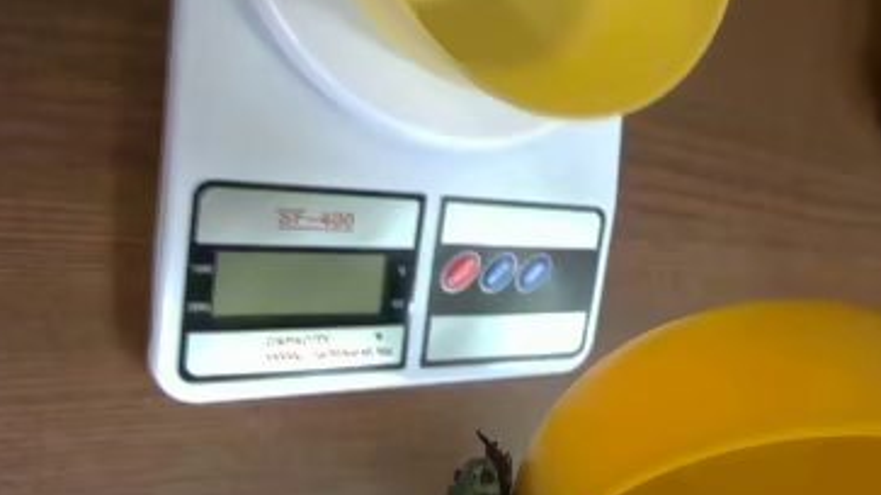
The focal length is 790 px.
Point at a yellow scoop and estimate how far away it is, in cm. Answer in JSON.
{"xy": [836, 493], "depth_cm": 9.4}
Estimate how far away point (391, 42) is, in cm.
20.6
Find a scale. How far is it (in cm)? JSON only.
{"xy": [382, 236], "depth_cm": 23.8}
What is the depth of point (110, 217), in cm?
21.4
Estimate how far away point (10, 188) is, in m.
0.200
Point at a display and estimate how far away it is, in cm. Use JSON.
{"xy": [270, 282], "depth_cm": 22.1}
